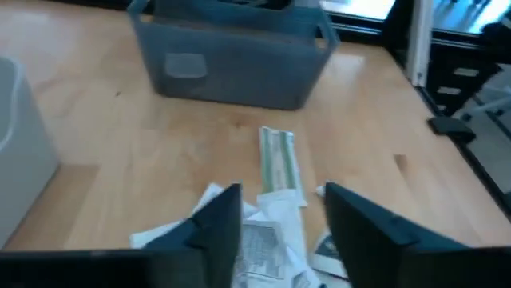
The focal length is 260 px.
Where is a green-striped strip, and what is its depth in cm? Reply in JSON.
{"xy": [278, 158], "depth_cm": 24.4}
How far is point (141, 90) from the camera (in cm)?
28.2
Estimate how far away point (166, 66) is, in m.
0.252
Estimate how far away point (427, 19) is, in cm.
38.2
